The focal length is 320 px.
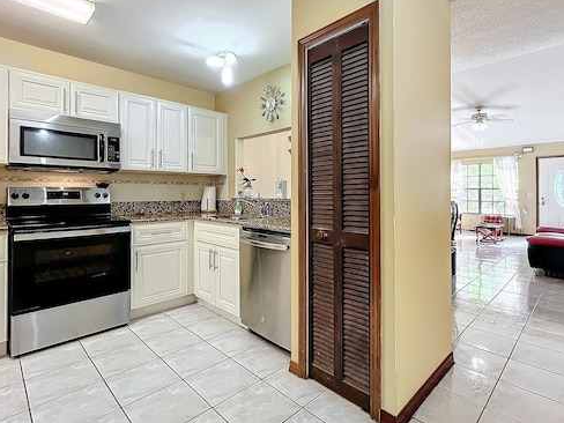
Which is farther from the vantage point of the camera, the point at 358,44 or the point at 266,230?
the point at 266,230

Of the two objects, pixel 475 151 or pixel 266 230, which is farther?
pixel 475 151

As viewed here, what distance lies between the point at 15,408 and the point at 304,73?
253cm

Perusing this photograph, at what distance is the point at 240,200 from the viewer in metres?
3.86

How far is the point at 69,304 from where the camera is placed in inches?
105

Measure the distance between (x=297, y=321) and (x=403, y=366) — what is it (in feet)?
2.27

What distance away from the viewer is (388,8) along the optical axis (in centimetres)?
154

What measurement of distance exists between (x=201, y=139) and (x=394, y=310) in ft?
9.67

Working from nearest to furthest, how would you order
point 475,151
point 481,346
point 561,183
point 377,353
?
point 377,353
point 481,346
point 561,183
point 475,151

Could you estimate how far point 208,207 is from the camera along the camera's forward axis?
405 centimetres

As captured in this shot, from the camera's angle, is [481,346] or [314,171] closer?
[314,171]

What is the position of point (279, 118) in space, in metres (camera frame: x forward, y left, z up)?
(3.36, 0.03, 0.98)

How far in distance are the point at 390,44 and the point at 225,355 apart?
2267 mm

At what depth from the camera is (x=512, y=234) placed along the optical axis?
8.75 m

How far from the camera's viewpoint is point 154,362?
236 centimetres

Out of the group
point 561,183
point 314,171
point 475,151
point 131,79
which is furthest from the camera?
point 475,151

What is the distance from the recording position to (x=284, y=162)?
13.4ft

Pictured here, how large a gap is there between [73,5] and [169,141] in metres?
1.50

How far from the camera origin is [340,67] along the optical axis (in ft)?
5.93

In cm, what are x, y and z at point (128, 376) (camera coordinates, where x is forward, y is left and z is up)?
(219, 98, -106)

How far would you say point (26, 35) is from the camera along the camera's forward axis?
105 inches

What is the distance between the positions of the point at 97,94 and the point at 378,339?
10.2 feet

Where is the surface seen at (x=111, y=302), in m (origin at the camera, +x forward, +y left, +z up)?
(2.88, 1.46, -0.77)
